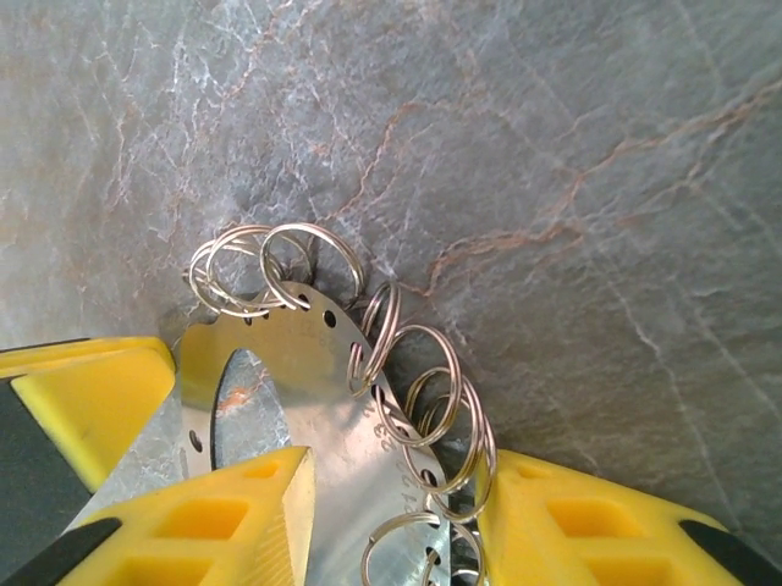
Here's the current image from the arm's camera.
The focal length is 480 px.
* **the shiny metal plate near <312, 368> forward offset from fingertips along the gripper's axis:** 1.1 in
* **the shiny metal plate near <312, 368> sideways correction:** 0.8 in to the left
